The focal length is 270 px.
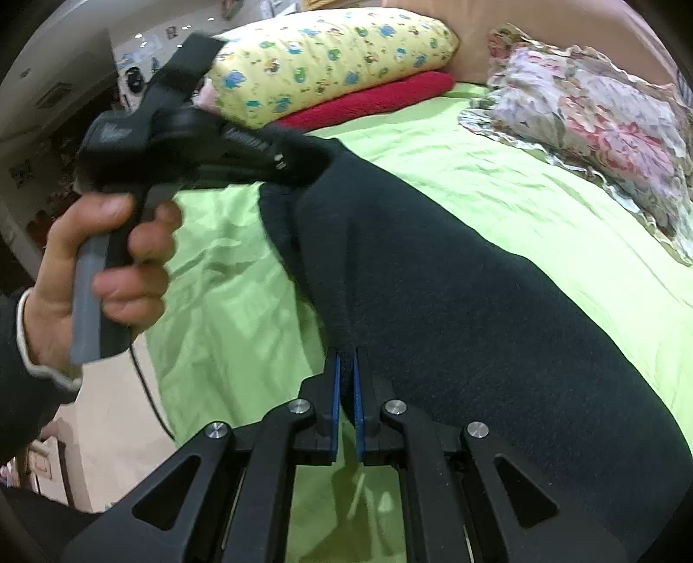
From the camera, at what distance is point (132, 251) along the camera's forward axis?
11.1 cm

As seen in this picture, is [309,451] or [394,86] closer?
[309,451]

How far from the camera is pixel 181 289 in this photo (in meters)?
0.228

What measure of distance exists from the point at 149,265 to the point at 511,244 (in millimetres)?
270

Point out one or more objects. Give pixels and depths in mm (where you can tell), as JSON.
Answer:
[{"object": "pants", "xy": [455, 303], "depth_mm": 139}, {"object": "black cable", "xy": [147, 390]}]

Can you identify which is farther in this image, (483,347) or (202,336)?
(202,336)

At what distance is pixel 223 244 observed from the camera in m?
0.254

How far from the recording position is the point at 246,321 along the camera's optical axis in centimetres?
19.3

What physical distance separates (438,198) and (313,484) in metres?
0.260

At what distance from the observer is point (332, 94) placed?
38.5cm

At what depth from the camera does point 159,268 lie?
0.430 feet

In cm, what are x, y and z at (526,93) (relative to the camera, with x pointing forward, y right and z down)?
(26.7, 29.1, -30.8)

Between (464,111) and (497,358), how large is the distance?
1.511 feet

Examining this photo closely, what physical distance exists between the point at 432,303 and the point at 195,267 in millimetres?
224

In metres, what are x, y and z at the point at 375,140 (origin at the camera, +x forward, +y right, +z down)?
(0.345, 0.044, -0.211)

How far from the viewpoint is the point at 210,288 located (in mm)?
220

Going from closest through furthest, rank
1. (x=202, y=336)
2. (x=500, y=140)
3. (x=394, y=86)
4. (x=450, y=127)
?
(x=202, y=336) → (x=500, y=140) → (x=450, y=127) → (x=394, y=86)

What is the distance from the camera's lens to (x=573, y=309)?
0.387 ft
